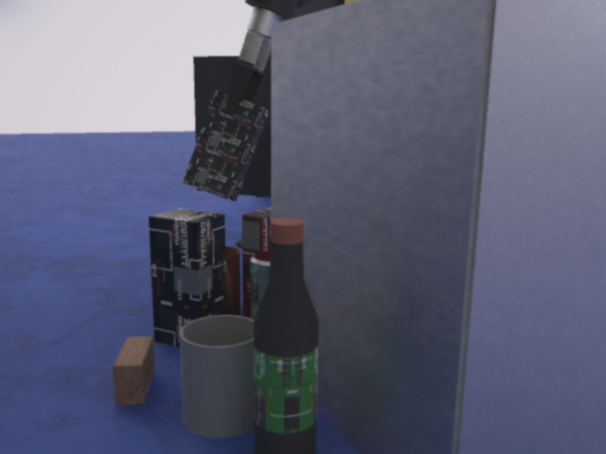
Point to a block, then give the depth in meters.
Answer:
(133, 371), 0.643 meters

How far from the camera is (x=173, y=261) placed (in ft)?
2.534

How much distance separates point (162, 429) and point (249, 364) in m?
0.117

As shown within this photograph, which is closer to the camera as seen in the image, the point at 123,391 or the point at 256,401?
the point at 256,401

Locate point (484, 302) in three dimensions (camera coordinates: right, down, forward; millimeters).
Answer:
(127, 53, 404)

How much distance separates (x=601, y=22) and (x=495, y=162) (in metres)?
0.125

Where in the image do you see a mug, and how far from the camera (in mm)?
(218, 375), 575 mm

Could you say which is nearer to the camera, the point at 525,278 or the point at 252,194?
the point at 525,278

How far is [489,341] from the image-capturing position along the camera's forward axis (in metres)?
0.414

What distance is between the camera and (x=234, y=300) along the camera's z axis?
89.2 centimetres

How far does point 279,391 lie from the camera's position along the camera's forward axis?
0.520 metres

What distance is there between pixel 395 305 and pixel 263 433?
0.177 meters

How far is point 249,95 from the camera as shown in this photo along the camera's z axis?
3.418ft

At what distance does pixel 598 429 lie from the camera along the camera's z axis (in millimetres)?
488

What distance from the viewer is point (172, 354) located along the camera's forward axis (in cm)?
77.9

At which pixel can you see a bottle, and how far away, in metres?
[286, 350], 0.511 metres

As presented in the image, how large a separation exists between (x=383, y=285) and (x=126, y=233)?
3.502 ft

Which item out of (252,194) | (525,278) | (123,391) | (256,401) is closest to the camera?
(525,278)

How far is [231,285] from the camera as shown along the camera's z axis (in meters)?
0.845

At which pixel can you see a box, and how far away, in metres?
[225,148], 1.007 metres

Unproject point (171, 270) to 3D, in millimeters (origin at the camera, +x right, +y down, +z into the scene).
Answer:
(-174, 59, 777)
